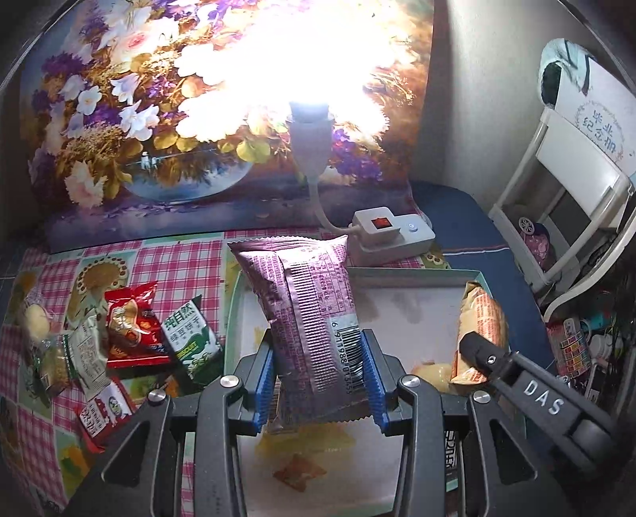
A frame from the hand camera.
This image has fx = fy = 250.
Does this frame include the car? No
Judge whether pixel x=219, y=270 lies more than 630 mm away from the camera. No
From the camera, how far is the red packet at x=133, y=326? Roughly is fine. 174 mm
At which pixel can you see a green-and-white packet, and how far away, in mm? x=191, y=336, 190 mm
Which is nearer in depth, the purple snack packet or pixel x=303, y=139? The purple snack packet
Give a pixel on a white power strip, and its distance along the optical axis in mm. x=392, y=235, 262 mm
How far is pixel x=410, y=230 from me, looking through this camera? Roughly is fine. 290 mm
